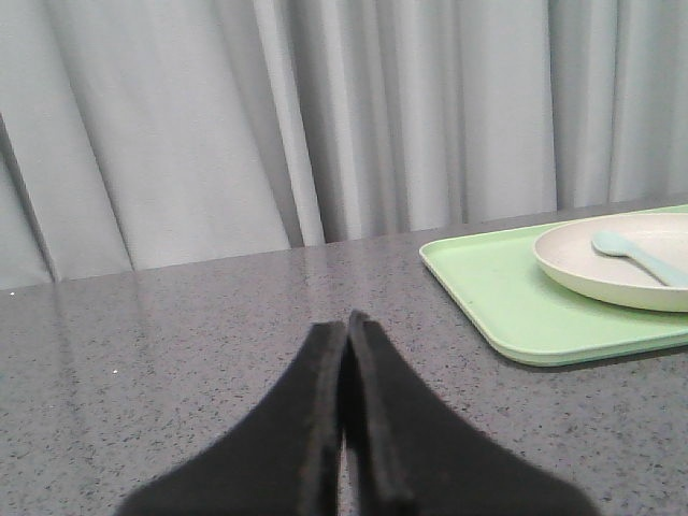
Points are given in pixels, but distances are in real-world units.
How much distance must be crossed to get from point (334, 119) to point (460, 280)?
0.878ft

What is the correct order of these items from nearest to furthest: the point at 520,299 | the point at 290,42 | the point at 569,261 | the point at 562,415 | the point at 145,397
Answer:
the point at 562,415
the point at 145,397
the point at 520,299
the point at 569,261
the point at 290,42

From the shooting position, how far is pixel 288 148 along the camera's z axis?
2.060 ft

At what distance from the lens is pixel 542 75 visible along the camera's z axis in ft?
2.11

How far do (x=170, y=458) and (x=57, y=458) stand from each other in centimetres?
6.9

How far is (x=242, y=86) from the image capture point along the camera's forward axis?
0.62m

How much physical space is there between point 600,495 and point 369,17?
1.812 feet

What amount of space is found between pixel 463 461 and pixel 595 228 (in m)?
0.51

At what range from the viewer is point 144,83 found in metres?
0.60

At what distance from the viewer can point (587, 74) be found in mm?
648

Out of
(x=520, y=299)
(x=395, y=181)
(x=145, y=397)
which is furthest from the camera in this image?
(x=395, y=181)

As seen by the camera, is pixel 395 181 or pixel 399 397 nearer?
pixel 399 397

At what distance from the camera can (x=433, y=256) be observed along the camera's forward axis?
1.811ft

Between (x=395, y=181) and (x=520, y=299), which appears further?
(x=395, y=181)

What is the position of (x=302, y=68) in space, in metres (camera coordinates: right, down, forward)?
(-0.050, -0.198, 0.630)

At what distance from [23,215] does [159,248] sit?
16.1cm

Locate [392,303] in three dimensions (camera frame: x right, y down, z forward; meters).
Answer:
(0.041, 0.060, 0.451)

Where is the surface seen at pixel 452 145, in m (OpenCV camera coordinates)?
(0.137, -0.113, 0.674)

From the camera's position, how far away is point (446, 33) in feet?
2.09

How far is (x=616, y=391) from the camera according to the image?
292 mm

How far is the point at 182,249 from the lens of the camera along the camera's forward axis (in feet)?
2.16

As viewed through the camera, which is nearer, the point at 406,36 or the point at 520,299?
the point at 520,299

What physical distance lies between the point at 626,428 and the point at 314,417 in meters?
0.25
